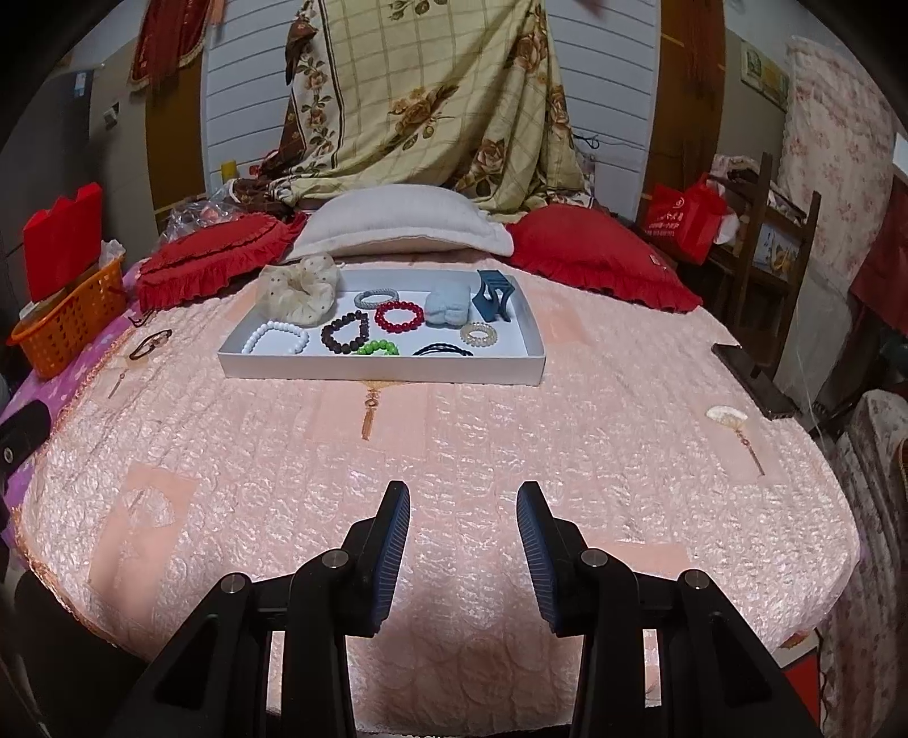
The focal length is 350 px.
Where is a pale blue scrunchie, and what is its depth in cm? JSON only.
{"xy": [450, 305], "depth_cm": 38.5}
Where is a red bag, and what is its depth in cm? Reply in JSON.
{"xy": [684, 218], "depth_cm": 88.8}
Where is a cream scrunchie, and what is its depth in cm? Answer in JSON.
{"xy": [300, 289], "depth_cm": 41.1}
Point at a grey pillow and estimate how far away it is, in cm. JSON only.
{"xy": [396, 225], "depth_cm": 52.8}
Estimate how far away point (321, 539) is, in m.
0.21
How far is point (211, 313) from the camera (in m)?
0.42
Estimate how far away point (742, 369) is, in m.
0.38
